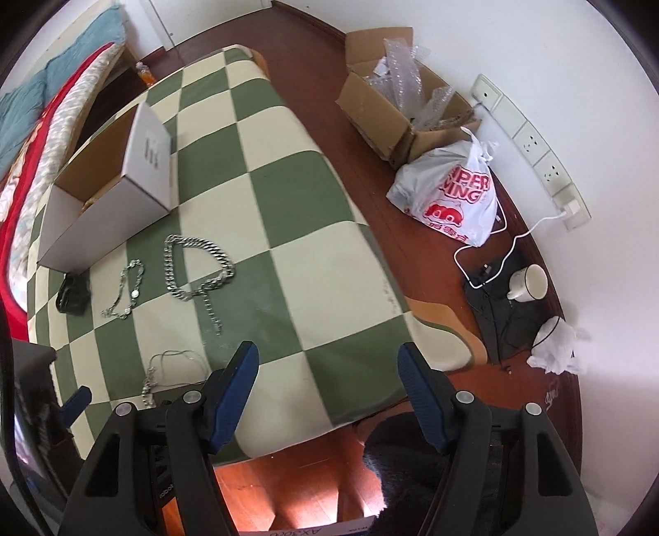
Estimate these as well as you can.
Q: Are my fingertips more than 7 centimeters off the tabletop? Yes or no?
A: no
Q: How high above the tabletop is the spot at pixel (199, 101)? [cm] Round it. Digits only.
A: 0
